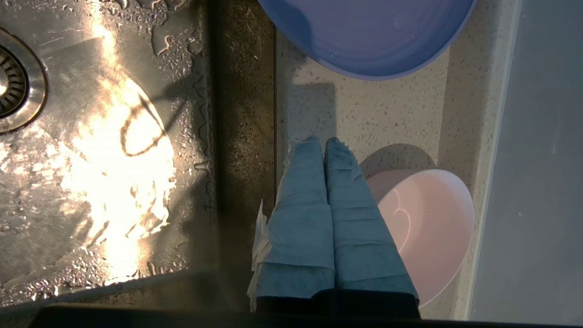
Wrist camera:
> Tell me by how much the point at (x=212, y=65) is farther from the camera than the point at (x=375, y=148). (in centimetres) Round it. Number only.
14
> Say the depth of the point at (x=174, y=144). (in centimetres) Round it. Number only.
40
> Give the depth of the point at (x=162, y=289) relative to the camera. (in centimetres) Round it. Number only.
42
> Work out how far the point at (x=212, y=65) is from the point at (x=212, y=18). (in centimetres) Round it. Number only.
6
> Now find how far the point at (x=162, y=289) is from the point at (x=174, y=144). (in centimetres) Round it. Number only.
21
